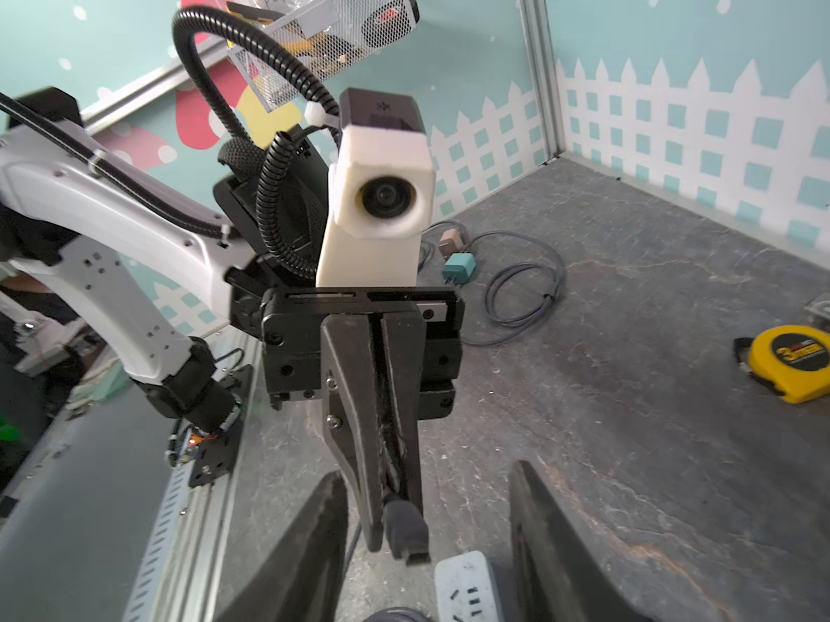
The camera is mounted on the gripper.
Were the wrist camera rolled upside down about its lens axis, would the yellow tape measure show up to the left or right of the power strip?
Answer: Left
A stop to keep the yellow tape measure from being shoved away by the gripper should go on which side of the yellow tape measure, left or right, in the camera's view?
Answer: Right
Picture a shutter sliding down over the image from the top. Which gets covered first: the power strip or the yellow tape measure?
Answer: The yellow tape measure
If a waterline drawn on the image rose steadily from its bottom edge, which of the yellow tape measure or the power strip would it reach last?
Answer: The yellow tape measure
